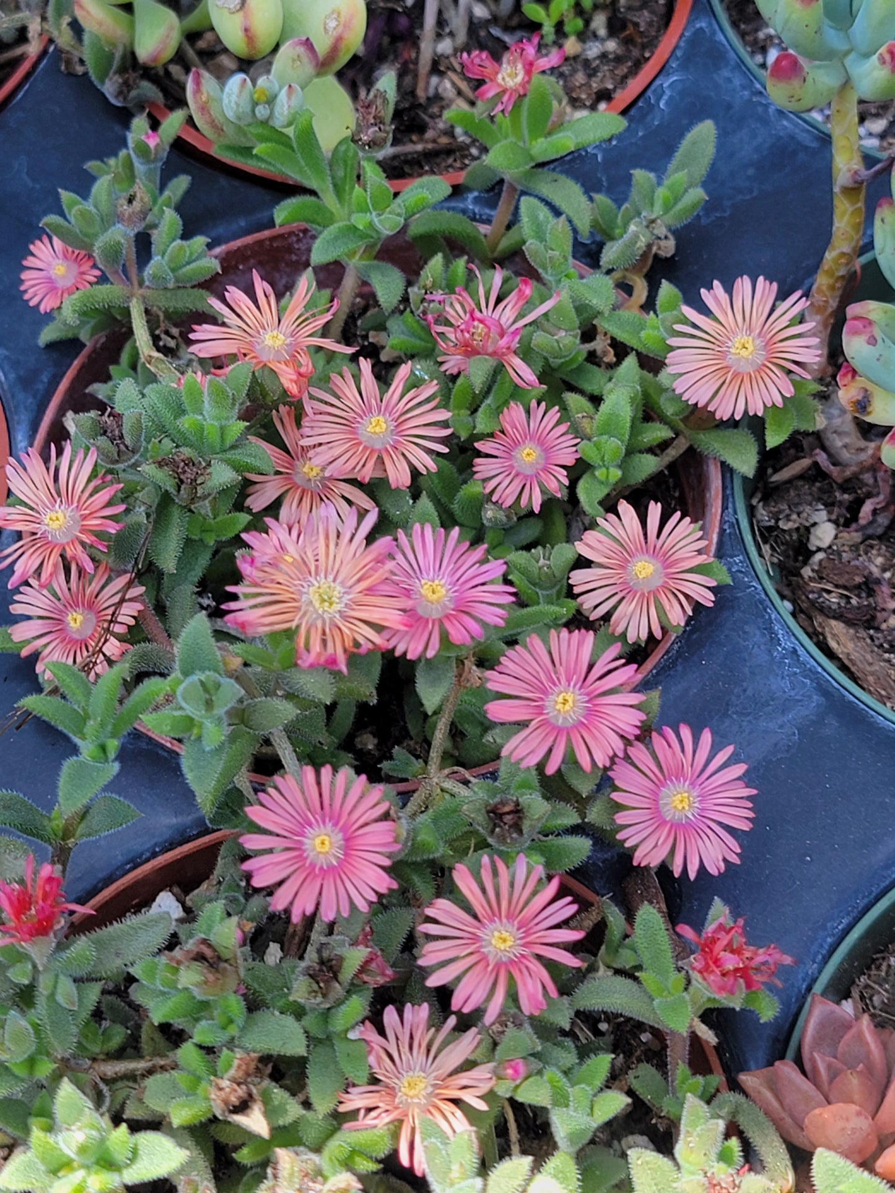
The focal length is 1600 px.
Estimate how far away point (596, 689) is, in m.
0.35
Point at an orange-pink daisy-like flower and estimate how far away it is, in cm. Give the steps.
Position in the image: (318, 588)
Endpoints: (241, 571), (396, 600)
Span in pixels = √((396 − 241)² + (600 − 571)²) = 158 px
Actual span ≈ 3.3 cm
Distance = focal length × actual span / span in pixels = 1600 × 3.3 / 158 = 33.4 cm
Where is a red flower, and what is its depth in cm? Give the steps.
Position in the image: (732, 958)
Endpoints: (677, 931), (778, 982)
Span in pixels = √((778 − 677)² + (982 − 931)²) = 113 px
Actual span ≈ 2.4 cm
Distance = focal length × actual span / span in pixels = 1600 × 2.4 / 113 = 34.0 cm
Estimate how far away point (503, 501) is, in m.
0.40
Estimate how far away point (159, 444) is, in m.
0.39
